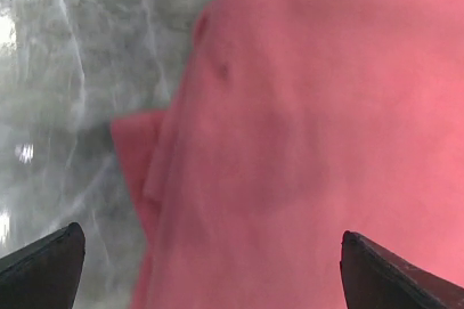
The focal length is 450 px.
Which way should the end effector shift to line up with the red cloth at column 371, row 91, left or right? right
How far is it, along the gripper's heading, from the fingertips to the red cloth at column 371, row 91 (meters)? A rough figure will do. 0.08
